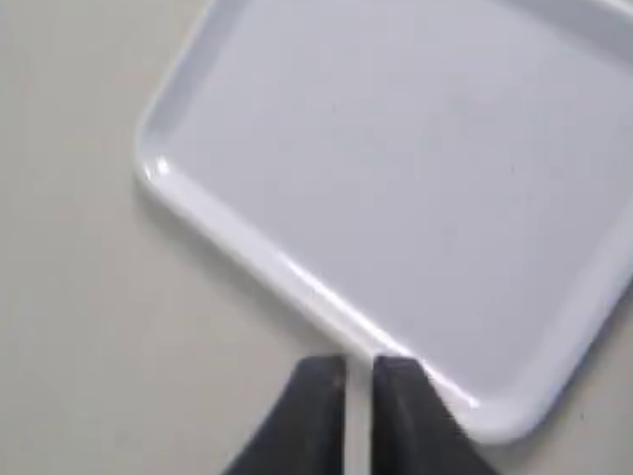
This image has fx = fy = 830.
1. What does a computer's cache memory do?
It stores frequently used data so the processor can get to it quickly.
2. Compute the norm of the vector from pixel [99, 199] to the tray at pixel [426, 133]. A rough figure will do. Write numbers in words.
nineteen centimetres
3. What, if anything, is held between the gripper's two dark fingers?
Nothing
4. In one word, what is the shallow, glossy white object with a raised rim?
Tray
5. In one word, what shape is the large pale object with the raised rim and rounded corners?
Rectangular
